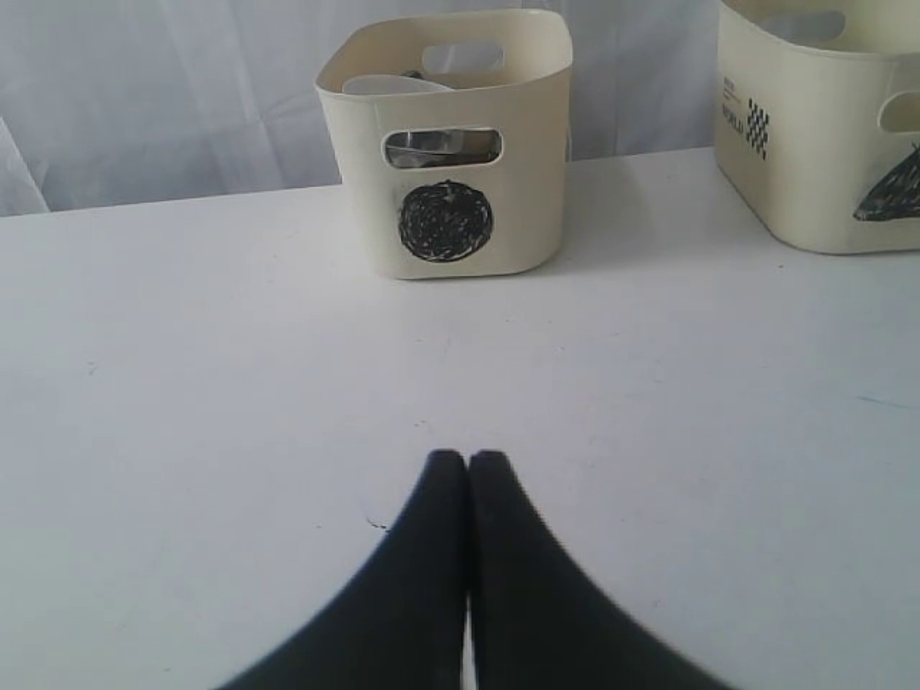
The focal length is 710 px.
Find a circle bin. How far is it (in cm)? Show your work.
Location: (457, 214)
Edges: (336, 151), (567, 138)
Apparent size = √((567 − 336)² + (151 − 138)²) = 231 px
Actual size ≈ 15.6 cm
Depth = focal length × actual size ÷ apparent size = 710 × 15.6 ÷ 231 = 47.9 cm
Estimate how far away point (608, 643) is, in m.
0.066
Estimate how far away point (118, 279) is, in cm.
58.7
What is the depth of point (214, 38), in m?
0.710
